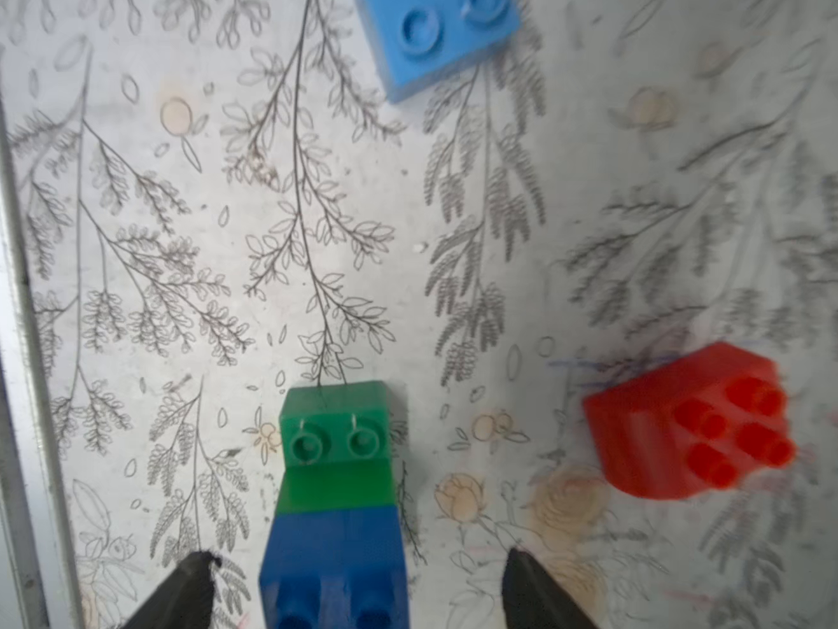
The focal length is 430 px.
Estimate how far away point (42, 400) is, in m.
0.14
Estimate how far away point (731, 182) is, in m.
0.13
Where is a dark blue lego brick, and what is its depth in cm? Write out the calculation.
Location: (335, 603)
Edge pixels: (264, 612), (407, 600)
Size in pixels = sqrt((407 - 264)**2 + (612 - 600)**2) = 144 px
Physical size ~ 3.0 cm
Distance from the camera = focal length * physical size / size in pixels = 430 * 3.0 / 144 = 9.0 cm
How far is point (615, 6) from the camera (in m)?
0.12
